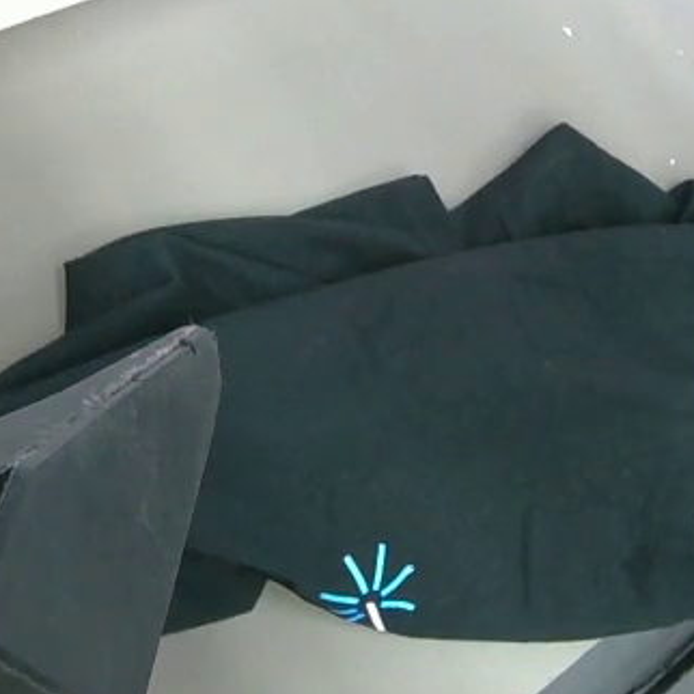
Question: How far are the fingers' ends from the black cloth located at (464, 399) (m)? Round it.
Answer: 0.26 m

